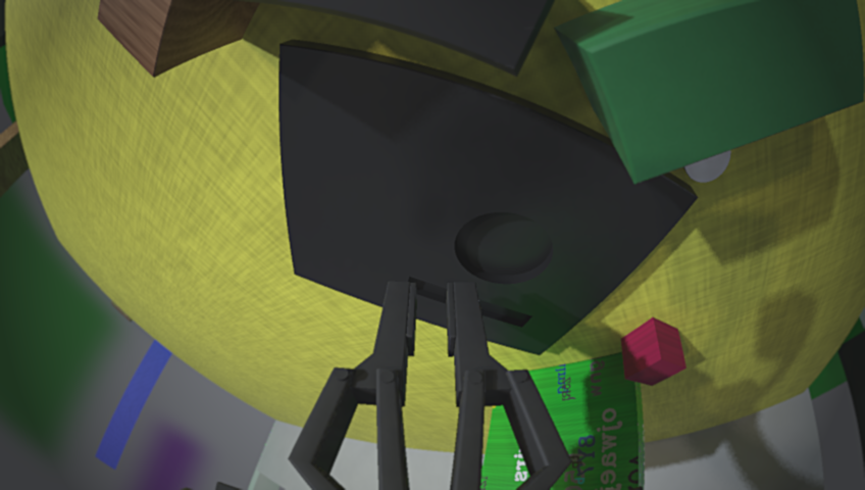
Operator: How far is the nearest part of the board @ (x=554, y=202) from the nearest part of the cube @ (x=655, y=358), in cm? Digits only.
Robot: 4.6
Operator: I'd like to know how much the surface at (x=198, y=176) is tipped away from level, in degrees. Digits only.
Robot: 0
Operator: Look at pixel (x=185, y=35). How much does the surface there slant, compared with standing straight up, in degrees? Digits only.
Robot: 0
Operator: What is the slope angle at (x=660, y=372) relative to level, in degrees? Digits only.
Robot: 0
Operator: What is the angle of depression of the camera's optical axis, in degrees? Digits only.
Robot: 44
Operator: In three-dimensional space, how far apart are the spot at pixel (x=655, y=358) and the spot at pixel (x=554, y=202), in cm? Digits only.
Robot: 11.8
